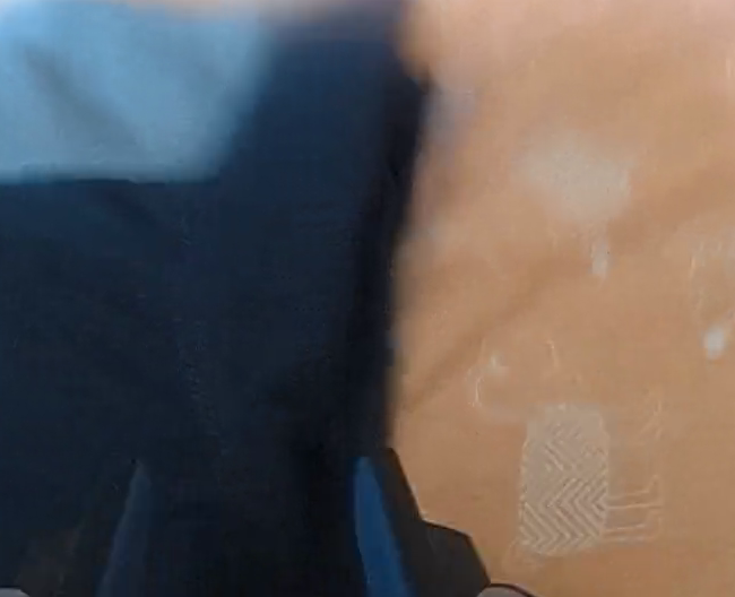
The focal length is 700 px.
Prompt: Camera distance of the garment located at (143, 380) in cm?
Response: I'd estimate 18.8 cm.

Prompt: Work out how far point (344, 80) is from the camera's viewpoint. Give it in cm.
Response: That's 23.3 cm.

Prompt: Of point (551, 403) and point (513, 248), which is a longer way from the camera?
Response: Point (513, 248), it's more distant.

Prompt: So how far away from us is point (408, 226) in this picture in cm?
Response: Somewhere near 20.7 cm.

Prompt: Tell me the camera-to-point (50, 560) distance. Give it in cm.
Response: Looks like 8.1 cm.

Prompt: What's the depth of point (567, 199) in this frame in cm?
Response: The depth is 20.0 cm.

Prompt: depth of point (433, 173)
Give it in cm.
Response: It's about 21.8 cm away.

